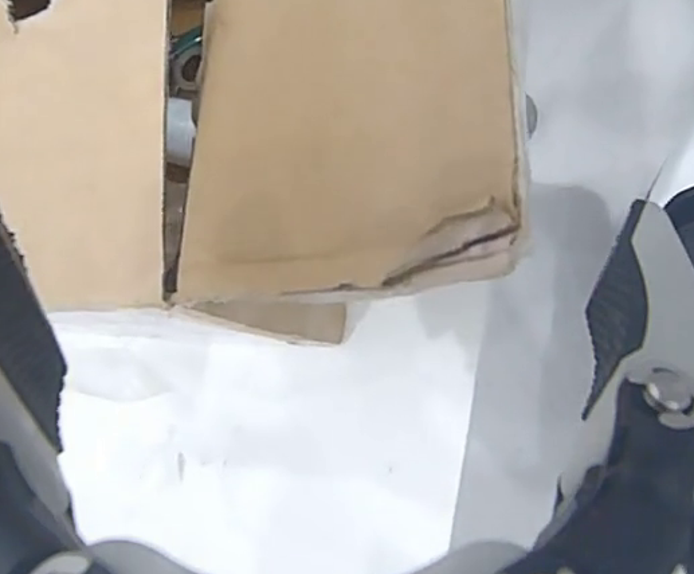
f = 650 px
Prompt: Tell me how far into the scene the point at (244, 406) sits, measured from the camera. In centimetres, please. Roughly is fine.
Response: 36

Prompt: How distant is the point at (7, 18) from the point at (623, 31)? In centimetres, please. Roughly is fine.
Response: 94

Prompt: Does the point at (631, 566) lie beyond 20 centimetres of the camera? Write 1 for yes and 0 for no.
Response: 0

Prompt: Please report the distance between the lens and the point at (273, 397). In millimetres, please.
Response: 359

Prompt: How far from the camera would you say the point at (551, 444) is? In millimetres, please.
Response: 866

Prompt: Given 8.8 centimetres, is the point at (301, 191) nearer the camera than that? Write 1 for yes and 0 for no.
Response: 0

